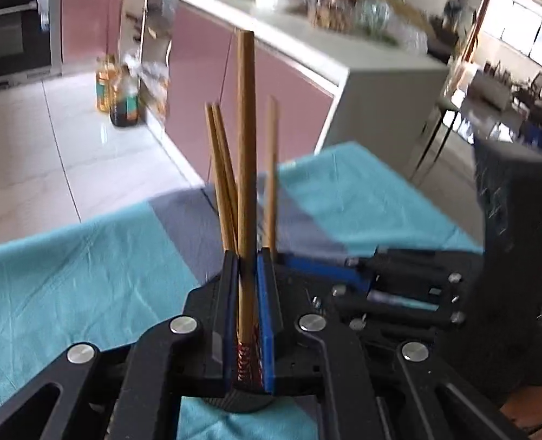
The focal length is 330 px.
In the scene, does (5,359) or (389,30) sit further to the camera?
(389,30)

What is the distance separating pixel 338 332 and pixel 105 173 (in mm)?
1517

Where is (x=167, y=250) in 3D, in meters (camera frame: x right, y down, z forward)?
(-0.101, 0.032, 0.316)

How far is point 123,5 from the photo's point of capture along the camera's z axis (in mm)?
1522

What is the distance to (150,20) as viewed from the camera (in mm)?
1338

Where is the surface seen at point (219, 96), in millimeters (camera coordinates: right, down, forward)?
(-165, -399, 1019)

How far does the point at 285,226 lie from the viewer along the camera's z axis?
386 millimetres

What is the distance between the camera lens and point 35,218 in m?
1.097

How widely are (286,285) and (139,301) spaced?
0.218 meters

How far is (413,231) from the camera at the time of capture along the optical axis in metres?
0.432

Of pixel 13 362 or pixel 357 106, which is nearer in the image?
pixel 13 362

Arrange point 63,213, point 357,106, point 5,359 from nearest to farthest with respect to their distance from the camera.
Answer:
1. point 5,359
2. point 357,106
3. point 63,213

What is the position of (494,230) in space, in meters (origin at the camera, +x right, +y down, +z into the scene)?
(0.104, 0.008, 0.130)

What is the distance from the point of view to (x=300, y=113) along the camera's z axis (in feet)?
2.492

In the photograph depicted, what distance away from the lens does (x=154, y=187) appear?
1393 millimetres

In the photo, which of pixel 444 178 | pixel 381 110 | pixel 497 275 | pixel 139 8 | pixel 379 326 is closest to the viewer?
pixel 497 275

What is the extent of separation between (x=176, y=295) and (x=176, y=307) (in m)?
0.012

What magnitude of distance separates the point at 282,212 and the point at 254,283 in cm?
27.9

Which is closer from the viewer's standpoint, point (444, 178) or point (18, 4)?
point (18, 4)

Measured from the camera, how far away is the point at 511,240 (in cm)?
10.4

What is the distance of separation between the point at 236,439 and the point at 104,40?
7.954 ft

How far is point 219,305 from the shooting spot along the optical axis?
9.1cm

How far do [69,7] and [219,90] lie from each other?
150.5 centimetres
